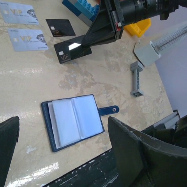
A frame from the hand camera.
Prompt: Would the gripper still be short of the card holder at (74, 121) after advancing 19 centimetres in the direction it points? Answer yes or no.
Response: No.

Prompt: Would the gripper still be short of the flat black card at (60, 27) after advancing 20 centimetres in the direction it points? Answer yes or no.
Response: Yes.

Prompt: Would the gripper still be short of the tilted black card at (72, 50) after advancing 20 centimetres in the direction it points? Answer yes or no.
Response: Yes.

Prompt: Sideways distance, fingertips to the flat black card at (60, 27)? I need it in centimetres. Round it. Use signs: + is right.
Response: -2

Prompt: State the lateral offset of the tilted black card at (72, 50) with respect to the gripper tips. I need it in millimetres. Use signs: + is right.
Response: 12

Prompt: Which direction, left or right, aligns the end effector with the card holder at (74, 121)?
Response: right

